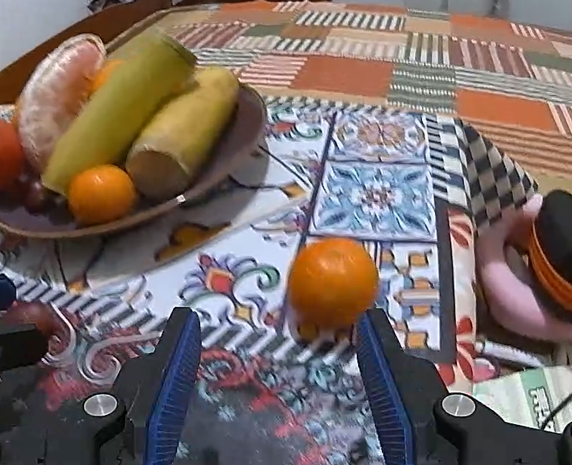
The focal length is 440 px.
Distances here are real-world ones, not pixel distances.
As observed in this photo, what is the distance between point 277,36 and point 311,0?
1.748 metres

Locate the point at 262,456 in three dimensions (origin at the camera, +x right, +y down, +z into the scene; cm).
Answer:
(-0.8, 7.8, 14.1)

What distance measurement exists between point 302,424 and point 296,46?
0.925 meters

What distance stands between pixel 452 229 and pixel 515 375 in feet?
0.628

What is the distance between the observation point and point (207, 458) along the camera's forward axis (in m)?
0.142

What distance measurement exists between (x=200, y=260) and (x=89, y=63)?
15.7cm

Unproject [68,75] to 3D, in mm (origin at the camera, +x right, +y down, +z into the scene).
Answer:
(-137, -98, 244)

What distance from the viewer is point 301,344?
176mm

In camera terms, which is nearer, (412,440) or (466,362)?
(412,440)

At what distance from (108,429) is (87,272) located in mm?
156

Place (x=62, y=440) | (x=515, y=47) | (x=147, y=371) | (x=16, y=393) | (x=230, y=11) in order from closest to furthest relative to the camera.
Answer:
(x=62, y=440)
(x=147, y=371)
(x=16, y=393)
(x=515, y=47)
(x=230, y=11)

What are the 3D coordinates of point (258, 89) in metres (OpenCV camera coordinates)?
(-0.049, -0.260, 0.778)

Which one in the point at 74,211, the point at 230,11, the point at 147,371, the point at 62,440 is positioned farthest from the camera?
the point at 230,11

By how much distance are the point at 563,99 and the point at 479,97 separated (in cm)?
19.2

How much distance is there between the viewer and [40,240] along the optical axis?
0.232 m

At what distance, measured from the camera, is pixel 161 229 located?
0.233 metres

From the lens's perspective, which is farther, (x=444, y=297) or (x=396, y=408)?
(x=444, y=297)

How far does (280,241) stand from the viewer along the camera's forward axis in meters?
0.221

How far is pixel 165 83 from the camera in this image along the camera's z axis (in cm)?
22.8

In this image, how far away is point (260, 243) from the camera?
0.725ft

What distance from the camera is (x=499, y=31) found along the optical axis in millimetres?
1004

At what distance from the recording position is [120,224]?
19.8cm

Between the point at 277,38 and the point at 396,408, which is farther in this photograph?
the point at 277,38
